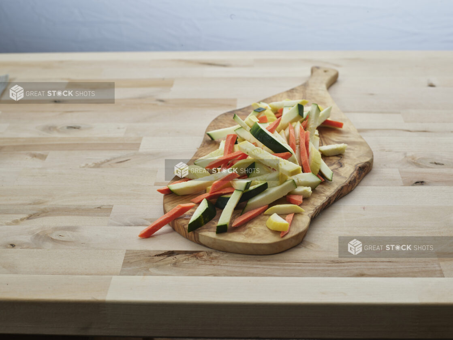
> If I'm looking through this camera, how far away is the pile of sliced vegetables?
The distance between the lens and the pile of sliced vegetables is 31 inches.
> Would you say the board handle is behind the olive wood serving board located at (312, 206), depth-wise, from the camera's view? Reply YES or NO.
YES.
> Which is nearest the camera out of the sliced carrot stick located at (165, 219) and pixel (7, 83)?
Of the sliced carrot stick located at (165, 219) and pixel (7, 83), the lower depth value goes to the sliced carrot stick located at (165, 219).
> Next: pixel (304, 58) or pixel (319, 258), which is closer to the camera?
In the comparison between pixel (304, 58) and pixel (319, 258), the closer to the camera is pixel (319, 258).
